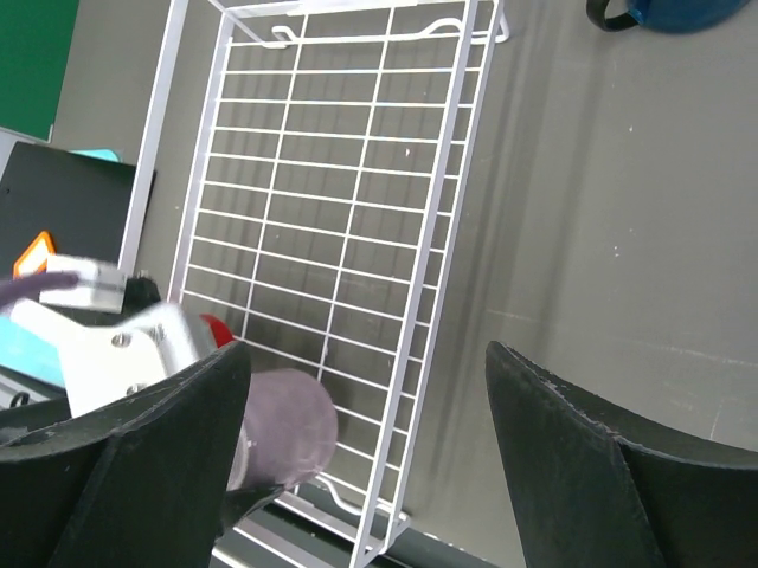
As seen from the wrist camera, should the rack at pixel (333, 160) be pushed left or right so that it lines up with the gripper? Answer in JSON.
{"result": "right"}
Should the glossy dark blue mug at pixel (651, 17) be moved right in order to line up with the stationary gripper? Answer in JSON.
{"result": false}
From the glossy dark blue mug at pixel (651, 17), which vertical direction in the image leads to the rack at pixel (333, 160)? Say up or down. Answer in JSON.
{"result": "down"}
